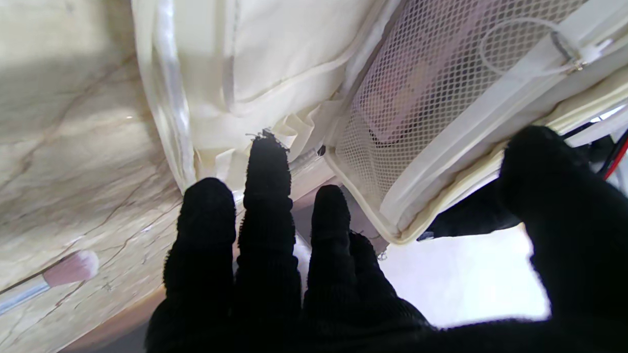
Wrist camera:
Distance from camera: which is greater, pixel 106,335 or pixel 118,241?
Pixel 106,335
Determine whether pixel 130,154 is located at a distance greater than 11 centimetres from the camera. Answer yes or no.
Yes
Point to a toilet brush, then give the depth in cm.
No toilet brush in view
